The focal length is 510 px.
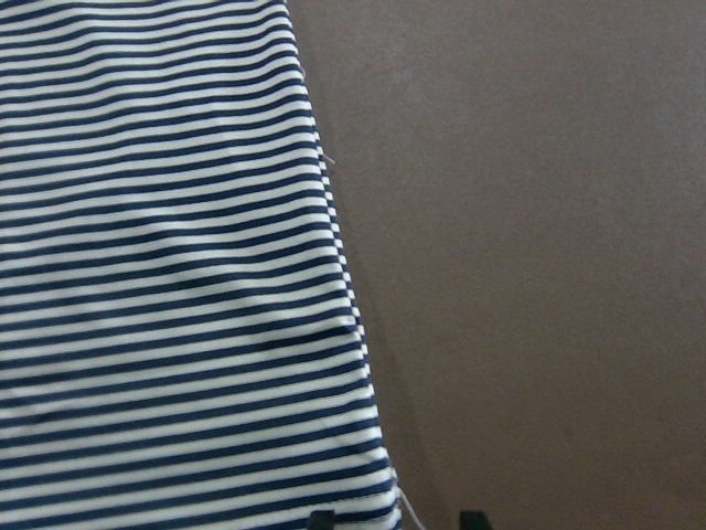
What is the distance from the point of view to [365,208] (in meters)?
0.190

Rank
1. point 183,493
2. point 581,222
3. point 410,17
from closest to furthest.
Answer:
point 183,493, point 581,222, point 410,17

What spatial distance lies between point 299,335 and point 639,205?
0.134 m

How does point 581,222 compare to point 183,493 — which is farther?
point 581,222

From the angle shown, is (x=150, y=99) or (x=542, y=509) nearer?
(x=542, y=509)

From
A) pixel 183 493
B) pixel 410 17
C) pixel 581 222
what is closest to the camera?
pixel 183 493

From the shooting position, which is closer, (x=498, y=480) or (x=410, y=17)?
(x=498, y=480)

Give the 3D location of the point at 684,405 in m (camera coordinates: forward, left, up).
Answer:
(0.171, -0.111, -0.048)

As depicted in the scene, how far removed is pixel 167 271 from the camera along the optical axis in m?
0.177

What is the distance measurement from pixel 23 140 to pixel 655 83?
0.245 metres

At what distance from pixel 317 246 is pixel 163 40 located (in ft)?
0.350

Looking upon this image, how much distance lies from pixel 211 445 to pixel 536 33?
20.0cm

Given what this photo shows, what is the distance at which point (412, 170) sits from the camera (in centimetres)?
19.3

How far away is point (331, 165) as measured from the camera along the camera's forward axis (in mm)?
194

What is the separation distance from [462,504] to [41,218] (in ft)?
0.570

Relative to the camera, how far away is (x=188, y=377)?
0.168 metres

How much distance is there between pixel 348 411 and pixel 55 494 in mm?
94

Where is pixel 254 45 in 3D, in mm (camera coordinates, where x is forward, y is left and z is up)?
(202, 40, 86)

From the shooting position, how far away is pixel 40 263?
0.578 feet

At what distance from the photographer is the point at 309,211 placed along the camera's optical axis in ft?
0.588

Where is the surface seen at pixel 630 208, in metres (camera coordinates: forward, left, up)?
(0.190, -0.103, 0.021)

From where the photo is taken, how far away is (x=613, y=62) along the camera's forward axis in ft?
0.677

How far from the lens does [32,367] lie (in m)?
0.168
